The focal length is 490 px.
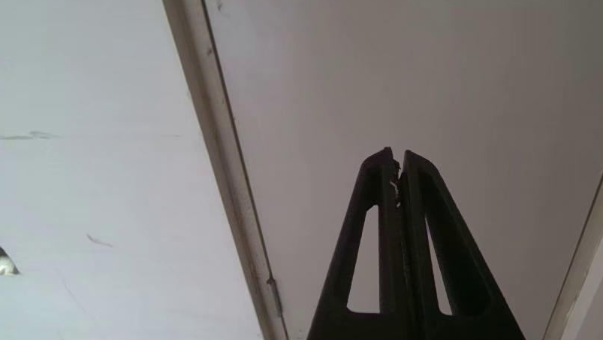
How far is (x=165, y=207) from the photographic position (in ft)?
2.439

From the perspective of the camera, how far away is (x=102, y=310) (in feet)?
3.074

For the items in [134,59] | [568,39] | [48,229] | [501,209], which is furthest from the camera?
[48,229]

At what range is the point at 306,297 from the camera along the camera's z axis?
2.890 ft

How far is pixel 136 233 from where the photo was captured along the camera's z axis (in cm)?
78.9

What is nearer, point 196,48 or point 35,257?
point 196,48

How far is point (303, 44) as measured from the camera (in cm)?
58.2

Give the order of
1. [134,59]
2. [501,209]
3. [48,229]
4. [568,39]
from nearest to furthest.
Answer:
1. [568,39]
2. [134,59]
3. [501,209]
4. [48,229]

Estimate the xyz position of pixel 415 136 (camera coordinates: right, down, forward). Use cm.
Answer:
(15.1, -4.4, 63.7)

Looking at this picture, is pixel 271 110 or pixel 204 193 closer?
pixel 271 110

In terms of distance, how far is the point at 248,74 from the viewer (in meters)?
0.619

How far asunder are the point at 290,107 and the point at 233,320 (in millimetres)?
459

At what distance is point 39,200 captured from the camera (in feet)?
2.529

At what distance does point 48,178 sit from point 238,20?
1.234ft

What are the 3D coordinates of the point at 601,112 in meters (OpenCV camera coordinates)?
(0.371, -0.072, 0.574)

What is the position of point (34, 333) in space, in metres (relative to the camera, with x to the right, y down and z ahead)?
(-0.524, 0.325, 1.024)

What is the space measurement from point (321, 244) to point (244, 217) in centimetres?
12.9

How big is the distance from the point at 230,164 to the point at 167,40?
19.8 centimetres

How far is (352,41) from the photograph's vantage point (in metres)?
0.571

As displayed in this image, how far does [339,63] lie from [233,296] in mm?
468

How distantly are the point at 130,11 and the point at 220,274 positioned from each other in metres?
0.438

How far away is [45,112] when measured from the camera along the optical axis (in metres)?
0.666

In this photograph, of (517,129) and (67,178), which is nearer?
(517,129)
